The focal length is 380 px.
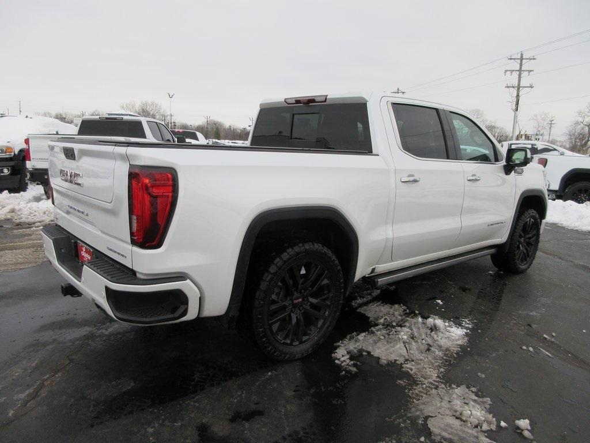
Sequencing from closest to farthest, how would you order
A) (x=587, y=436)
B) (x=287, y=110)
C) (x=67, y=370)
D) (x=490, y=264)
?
(x=587, y=436)
(x=67, y=370)
(x=287, y=110)
(x=490, y=264)

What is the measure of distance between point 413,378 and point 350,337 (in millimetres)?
654

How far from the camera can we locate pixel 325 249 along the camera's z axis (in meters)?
2.71

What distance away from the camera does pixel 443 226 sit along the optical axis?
3.56 meters

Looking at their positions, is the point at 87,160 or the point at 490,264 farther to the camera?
the point at 490,264

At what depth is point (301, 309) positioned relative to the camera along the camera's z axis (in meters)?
2.74

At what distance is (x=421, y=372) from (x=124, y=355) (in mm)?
2164

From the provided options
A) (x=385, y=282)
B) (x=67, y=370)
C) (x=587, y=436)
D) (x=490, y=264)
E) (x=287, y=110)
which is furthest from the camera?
(x=490, y=264)

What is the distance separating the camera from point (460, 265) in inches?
214

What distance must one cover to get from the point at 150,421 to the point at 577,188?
38.0 ft

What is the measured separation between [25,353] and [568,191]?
1196cm

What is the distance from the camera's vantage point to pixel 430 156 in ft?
11.5

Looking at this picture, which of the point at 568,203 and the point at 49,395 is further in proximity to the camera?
the point at 568,203

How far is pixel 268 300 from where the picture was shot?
97.7 inches

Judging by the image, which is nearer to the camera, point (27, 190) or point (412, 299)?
point (412, 299)

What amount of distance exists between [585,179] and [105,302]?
11.9m

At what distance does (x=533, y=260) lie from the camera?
16.7 feet

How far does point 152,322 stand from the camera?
207cm

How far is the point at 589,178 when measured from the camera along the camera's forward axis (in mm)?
10062

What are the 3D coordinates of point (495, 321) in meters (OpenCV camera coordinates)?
(1.90, 0.94, 3.61)

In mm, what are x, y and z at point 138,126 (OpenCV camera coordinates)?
(-3862, -2340, 9375)

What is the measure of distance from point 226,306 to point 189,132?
22171 mm

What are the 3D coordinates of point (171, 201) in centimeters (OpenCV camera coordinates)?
(-65, -10, 200)
